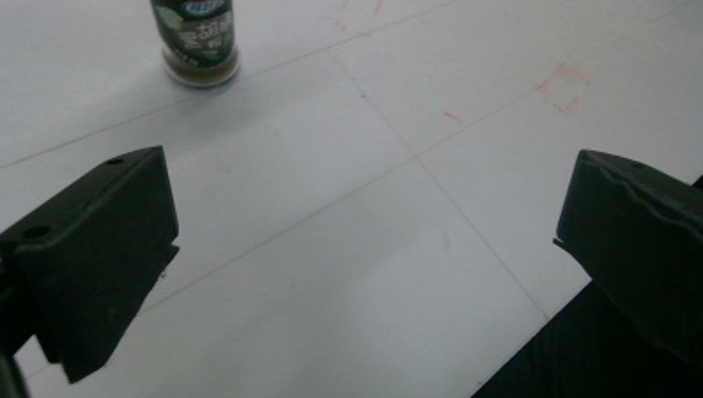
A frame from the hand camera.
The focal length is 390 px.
Q1. Need depth of the jar near (193, 32) from the camera.
A1. about 17.5 centimeters

Q2. how far away is point (64, 131) from the camera in this shot
A2. about 18.4 centimeters

Q3. How far from the camera would you say point (551, 168) is?
A3. about 23.5 centimeters

Q4. Point (549, 220) or point (36, 191): which one is nearer the camera?
A4. point (36, 191)

Q5. How far does point (574, 117) lie from the point of view of this shot?
A5. about 25.8 centimeters

